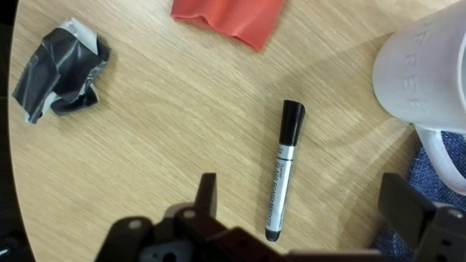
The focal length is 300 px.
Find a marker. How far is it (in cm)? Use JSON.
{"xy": [293, 112], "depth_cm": 26.3}
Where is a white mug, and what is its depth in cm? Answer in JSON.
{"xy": [437, 75], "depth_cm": 17.8}
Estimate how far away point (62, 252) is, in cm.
31.0
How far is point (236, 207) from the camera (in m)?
0.297
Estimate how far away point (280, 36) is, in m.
0.266
